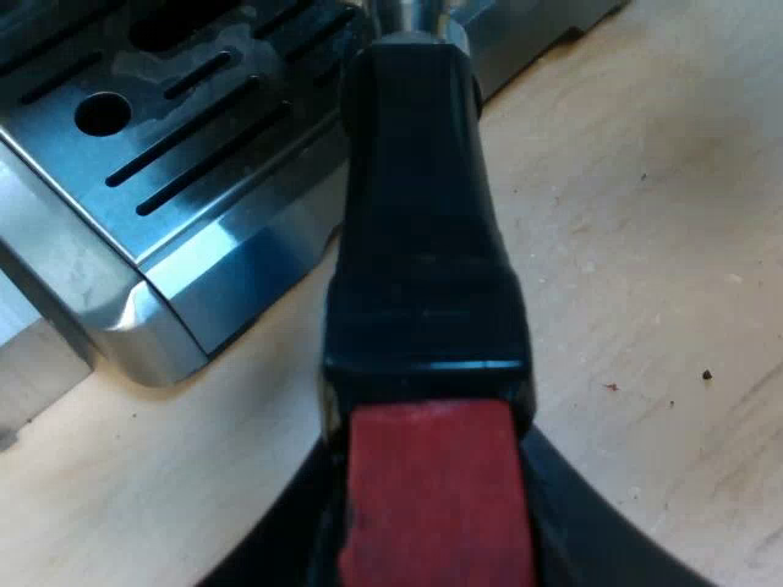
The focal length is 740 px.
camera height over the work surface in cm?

Approximately 26.9 centimeters

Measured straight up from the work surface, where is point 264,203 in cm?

Approximately 5.2 centimeters

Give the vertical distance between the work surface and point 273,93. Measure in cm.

Approximately 5.6 centimeters

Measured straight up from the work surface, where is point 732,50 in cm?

Approximately 0.0 centimeters

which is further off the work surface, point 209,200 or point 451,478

Point 451,478

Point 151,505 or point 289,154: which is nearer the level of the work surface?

Point 151,505

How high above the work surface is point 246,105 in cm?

Approximately 5.6 centimeters

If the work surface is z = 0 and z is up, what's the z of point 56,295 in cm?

Approximately 5.2 centimeters

